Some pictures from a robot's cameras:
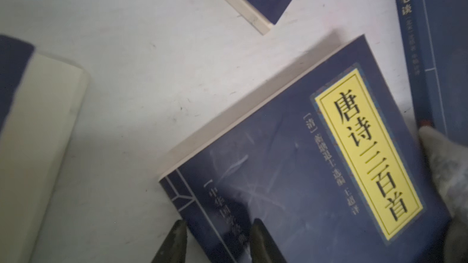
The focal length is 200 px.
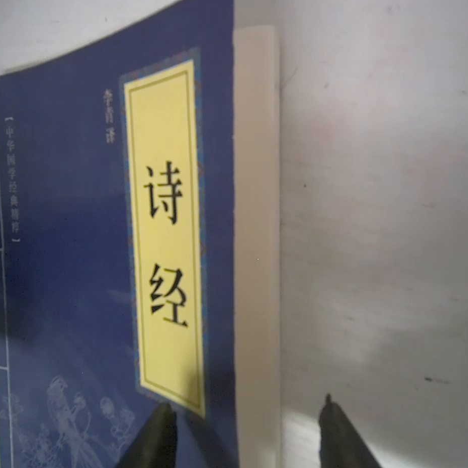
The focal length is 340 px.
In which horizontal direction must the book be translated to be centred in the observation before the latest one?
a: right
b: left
b
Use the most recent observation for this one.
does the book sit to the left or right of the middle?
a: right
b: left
b
